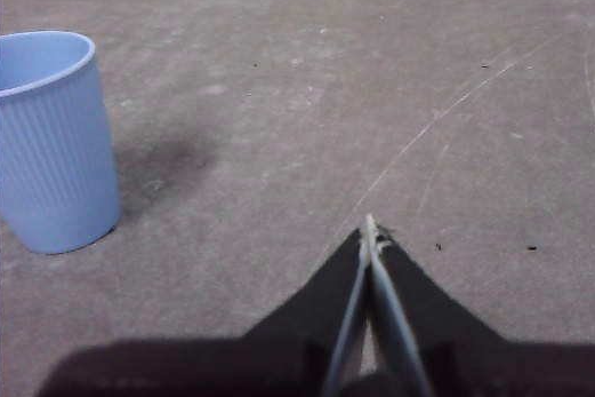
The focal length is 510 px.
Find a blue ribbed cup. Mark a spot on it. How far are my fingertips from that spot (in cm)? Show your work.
Where the fingertips would meet: at (369, 240), depth ≈ 13.4 cm
Blue ribbed cup: at (57, 197), depth ≈ 25.2 cm
Ahead = object depth - fingertip depth = 25.2 - 13.4 = 11.8 cm
Right of the fingertips ≈ -15.2 cm
Down from the fingertips ≈ 0.1 cm
Total distance = √(ahead² + right² + down²) = √(11.8² + (-15.2)² + 0.1²) = 19.2 cm
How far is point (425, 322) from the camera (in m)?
0.08
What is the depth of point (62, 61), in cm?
27.9
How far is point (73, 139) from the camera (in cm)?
24.1
